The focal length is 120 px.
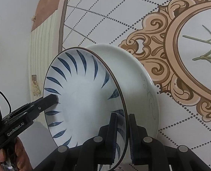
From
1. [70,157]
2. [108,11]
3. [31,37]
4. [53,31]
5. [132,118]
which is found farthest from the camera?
[31,37]

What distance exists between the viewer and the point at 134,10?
0.152 m

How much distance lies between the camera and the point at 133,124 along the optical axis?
0.097m

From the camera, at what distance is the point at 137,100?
167 millimetres

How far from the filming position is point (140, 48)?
0.156m

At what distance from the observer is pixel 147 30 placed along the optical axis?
0.146m

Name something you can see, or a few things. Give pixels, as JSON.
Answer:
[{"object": "pale grey floor", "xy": [4, 6]}]

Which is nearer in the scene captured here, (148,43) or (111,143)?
(111,143)

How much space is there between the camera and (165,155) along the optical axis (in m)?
0.054

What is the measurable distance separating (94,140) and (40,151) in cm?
70.3

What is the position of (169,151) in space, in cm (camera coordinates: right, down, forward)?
(4.2, 4.5, 6.1)

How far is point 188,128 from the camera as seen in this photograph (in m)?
0.124

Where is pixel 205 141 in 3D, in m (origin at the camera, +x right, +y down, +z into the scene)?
(0.141, 0.083, 0.106)

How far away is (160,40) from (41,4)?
59.3 cm

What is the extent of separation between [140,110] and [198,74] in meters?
0.098

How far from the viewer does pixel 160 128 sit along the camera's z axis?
15.2 cm

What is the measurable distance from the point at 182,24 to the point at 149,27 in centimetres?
4.8

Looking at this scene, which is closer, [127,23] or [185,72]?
[185,72]
